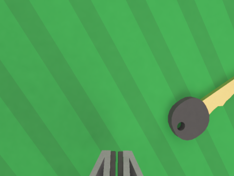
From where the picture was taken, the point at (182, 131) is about 4.6 inches away.
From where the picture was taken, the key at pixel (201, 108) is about 4.7 inches away.
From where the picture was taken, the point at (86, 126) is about 4.2 inches away.
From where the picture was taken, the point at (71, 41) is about 3.9 inches away.
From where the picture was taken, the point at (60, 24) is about 3.8 inches away.
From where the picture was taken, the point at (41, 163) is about 4.1 inches away.
